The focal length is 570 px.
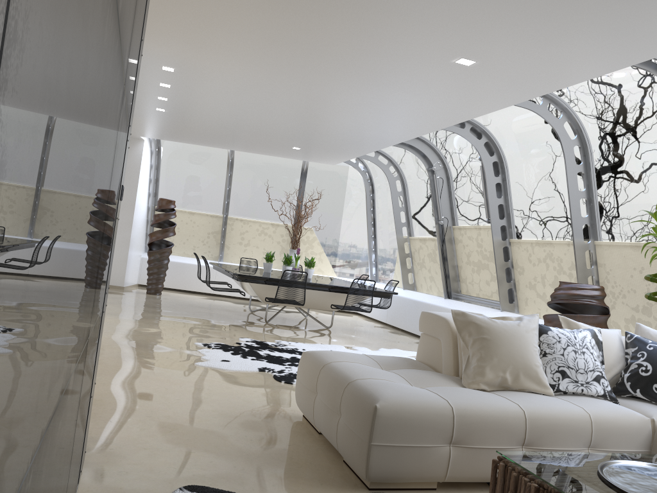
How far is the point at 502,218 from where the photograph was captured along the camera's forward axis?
26.2 feet

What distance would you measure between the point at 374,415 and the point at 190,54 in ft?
13.3

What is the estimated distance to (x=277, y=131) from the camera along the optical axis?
27.9 feet

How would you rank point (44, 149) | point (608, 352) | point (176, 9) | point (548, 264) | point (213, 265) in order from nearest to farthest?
point (44, 149), point (608, 352), point (176, 9), point (548, 264), point (213, 265)

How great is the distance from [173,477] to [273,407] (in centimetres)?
149

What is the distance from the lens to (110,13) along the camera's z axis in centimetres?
101

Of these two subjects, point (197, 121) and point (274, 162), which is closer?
point (197, 121)

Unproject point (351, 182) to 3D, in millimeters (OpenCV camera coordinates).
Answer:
(501, -1367, 12179)

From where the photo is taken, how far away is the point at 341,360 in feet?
12.4

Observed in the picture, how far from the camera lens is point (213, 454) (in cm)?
312

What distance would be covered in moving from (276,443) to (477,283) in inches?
238

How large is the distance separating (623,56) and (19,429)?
462 cm

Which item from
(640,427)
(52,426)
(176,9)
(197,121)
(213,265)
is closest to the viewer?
(52,426)

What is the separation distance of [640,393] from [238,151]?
9419mm

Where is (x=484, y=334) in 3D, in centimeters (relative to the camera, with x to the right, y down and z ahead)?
(99, 56, 364)

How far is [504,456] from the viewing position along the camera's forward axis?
241 centimetres

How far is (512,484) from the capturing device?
2319mm

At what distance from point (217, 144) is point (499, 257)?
5.43m

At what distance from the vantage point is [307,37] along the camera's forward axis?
4636 mm

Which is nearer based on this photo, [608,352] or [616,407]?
[616,407]

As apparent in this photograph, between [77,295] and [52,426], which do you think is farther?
[77,295]

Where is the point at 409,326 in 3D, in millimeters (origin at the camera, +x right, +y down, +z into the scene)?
(1406, 1384, 9859)

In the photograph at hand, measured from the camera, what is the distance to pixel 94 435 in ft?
10.4
